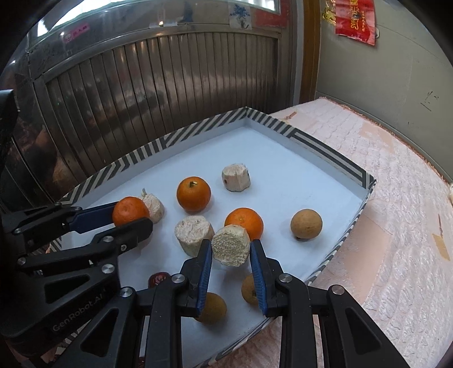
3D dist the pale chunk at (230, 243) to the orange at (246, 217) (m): 0.026
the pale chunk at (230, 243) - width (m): 0.026
